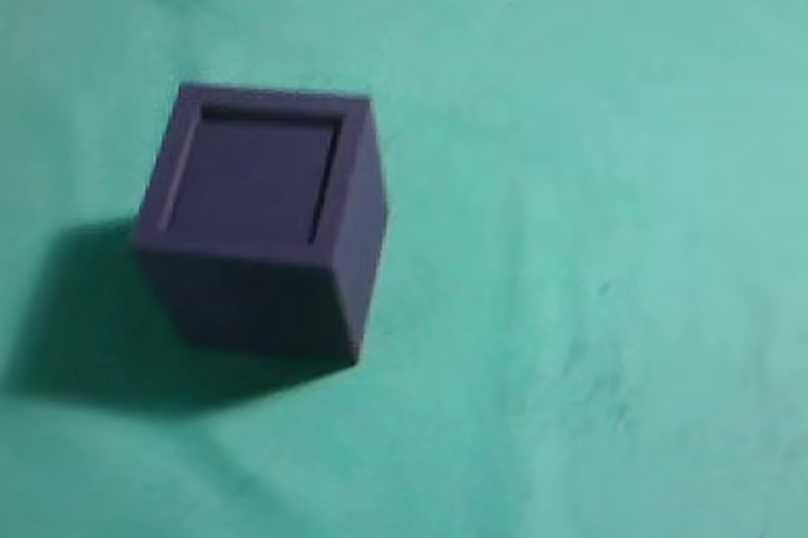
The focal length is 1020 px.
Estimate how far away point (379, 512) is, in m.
0.409
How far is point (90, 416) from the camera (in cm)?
43.7
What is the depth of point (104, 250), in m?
0.477
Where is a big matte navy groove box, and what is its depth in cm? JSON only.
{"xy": [262, 244], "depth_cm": 37.6}
